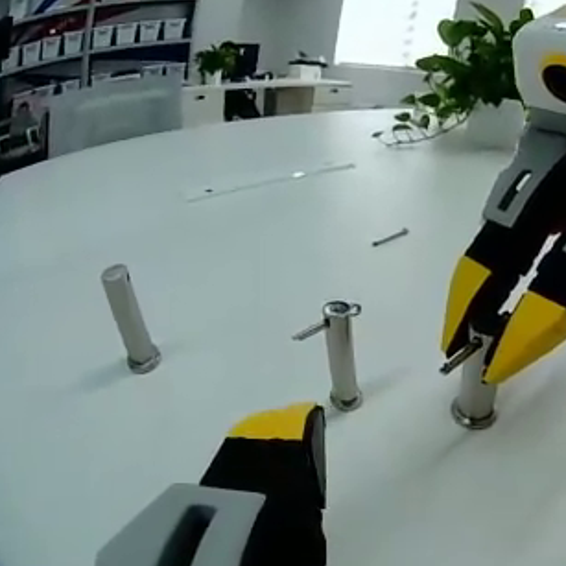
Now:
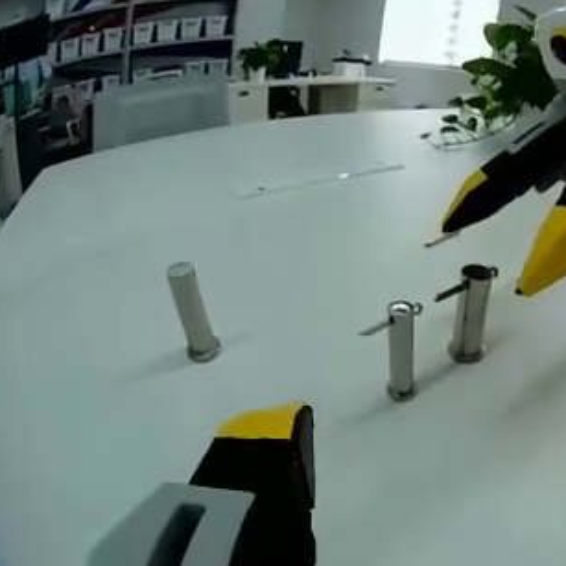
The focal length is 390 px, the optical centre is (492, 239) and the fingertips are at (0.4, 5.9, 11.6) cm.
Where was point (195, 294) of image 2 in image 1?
[131, 300]
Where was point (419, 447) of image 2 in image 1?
[367, 459]
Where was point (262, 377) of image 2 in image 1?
[204, 387]
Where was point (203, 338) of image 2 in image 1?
[142, 347]
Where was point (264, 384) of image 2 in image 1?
[206, 395]
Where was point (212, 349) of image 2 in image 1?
[152, 358]
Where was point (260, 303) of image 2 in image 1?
[201, 308]
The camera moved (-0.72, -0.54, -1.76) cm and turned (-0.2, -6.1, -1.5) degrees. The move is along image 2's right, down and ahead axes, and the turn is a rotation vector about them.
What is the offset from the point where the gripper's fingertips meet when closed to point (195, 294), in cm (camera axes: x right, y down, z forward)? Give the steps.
In image 1: (131, 300)
Lens distortion: too large to triangulate
Estimated depth ≈ 18.7 cm
Right of the camera ≈ -18.2 cm
Down from the camera ≈ 3.4 cm
Offset = (right, down, depth) - fingertips = (-18.2, 3.4, 18.7) - (0.4, 5.9, 11.6) = (-18.6, -2.5, 7.1) cm
Is that point where the fingertips would close? no
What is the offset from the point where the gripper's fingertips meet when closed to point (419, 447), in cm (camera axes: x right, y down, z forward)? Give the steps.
In image 1: (367, 459)
Lens distortion: too large to triangulate
Estimated depth ≈ 18.3 cm
Right of the camera ≈ -3.9 cm
Down from the camera ≈ 11.0 cm
Offset = (right, down, depth) - fingertips = (-3.9, 11.0, 18.3) - (0.4, 5.9, 11.6) = (-4.3, 5.1, 6.7) cm
Is that point where the fingertips would close? no
